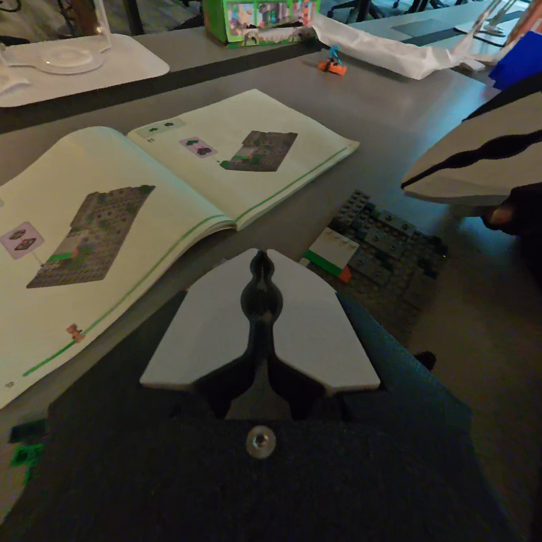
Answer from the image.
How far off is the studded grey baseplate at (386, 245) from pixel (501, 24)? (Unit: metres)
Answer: Around 1.232 metres.
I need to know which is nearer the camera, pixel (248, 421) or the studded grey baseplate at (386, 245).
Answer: Pixel (248, 421) is nearer the lens.
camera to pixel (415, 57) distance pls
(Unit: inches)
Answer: About 15.5 inches.
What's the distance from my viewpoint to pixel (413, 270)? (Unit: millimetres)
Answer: The camera is 212 millimetres from pixel (413, 270).
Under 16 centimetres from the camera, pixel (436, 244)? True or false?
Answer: False.
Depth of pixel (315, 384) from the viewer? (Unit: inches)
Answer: I'd say 2.5 inches.
